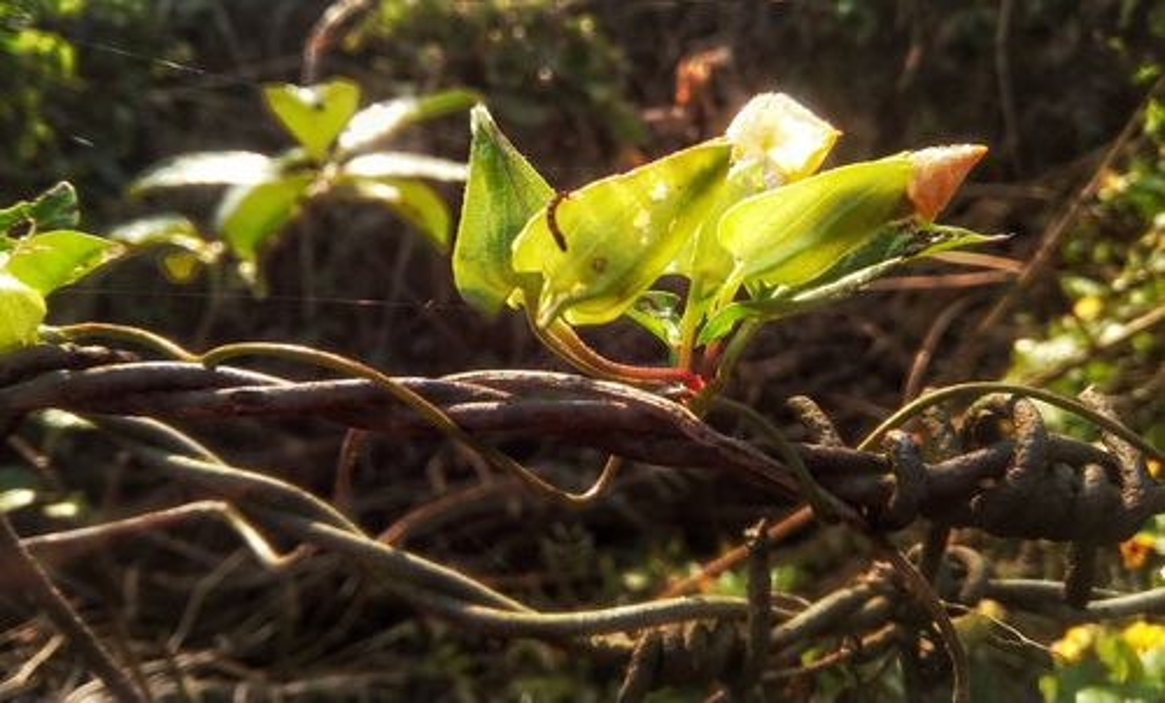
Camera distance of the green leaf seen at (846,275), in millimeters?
approximately 349 mm
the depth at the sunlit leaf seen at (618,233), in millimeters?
approximately 337 mm
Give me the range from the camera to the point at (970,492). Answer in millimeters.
approximately 367 mm
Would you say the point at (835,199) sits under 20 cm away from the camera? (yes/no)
no
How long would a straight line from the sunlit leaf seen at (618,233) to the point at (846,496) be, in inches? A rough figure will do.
approximately 3 in
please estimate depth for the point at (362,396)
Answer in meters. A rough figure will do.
approximately 0.36 m
